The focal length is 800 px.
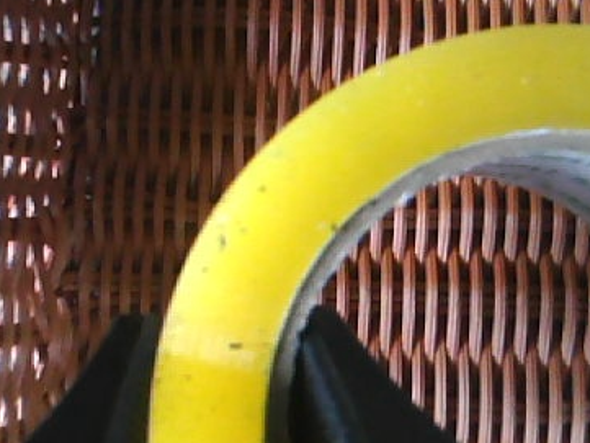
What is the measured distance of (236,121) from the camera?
8.06 inches

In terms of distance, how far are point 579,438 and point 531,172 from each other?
101 millimetres

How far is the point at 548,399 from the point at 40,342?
0.416 ft

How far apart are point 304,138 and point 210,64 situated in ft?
0.376

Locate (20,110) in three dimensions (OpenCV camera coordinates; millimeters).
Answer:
(-67, -27, 191)

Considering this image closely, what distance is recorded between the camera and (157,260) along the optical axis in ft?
0.685

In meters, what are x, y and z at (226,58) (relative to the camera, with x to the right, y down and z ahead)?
(-0.018, -0.042, 0.205)

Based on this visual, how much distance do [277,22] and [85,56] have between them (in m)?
0.051

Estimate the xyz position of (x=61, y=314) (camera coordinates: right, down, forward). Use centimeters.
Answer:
(-6.0, 2.4, 20.6)

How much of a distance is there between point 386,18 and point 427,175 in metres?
0.115

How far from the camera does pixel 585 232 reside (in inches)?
8.01

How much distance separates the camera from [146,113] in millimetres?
207

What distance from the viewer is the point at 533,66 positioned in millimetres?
99

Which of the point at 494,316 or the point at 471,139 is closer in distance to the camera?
the point at 471,139

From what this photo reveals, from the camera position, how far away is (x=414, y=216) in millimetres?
205

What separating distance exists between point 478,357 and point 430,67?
0.122 meters

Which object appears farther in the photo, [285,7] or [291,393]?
[285,7]

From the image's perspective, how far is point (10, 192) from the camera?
0.189 meters

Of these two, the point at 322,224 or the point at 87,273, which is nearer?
the point at 322,224

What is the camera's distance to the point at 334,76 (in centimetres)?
20.4

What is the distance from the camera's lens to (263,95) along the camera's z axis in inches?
8.04
